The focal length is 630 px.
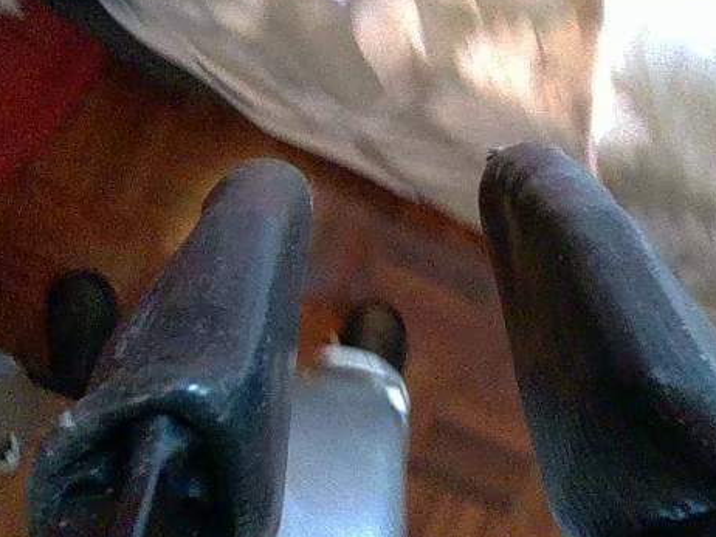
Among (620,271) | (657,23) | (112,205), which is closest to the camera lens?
(620,271)

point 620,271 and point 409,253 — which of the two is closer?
point 620,271

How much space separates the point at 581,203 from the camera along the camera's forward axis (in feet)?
0.240

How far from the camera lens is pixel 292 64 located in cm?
29.2

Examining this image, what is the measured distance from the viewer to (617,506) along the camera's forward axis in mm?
64

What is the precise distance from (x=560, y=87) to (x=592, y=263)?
22.0 cm

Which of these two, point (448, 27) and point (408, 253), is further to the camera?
point (408, 253)

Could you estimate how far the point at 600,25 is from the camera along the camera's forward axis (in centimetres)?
24.4

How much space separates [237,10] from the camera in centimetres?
27.2

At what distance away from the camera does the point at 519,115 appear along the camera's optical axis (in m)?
0.275

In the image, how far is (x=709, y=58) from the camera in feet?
0.800

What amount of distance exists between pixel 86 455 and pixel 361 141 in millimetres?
303

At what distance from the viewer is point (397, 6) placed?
24.4 centimetres

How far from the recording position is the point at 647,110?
25.8cm

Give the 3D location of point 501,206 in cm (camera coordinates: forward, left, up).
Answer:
(8.9, -2.1, 0.9)

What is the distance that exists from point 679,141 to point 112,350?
268mm

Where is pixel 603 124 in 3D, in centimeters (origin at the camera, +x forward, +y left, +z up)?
(26.5, -10.8, 6.4)

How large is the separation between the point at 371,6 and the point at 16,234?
1.821 ft

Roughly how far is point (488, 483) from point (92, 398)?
2.266 feet

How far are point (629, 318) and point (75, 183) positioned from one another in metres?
0.688

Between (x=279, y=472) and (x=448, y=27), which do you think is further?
(x=448, y=27)

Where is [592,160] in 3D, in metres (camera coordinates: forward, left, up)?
(0.278, -0.108, 0.050)

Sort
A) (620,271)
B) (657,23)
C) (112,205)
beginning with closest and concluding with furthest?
(620,271) → (657,23) → (112,205)
